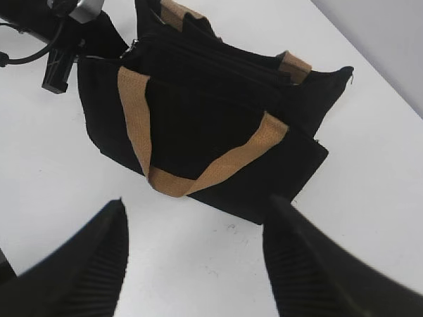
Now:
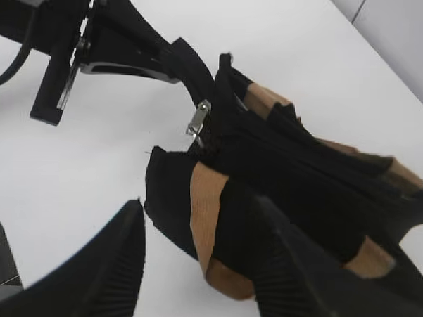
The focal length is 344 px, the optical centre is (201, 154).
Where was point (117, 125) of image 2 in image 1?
hidden
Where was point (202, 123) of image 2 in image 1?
moved
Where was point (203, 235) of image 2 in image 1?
[141, 143]
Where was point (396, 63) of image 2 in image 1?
out of view
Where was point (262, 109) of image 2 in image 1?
[177, 21]
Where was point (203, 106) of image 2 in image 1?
moved
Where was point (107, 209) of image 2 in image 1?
[54, 141]
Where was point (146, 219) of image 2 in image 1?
[93, 147]
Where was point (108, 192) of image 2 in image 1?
[53, 126]
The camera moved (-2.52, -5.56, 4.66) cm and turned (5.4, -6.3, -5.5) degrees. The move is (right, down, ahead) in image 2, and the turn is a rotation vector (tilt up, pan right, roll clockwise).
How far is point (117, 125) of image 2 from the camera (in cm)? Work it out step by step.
Match in image 1: hidden, so can't triangulate
Depth by eye ≈ 46.5 cm
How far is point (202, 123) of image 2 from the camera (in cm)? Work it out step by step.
Match in image 1: it moved, so can't triangulate
Depth by eye ≈ 26.7 cm
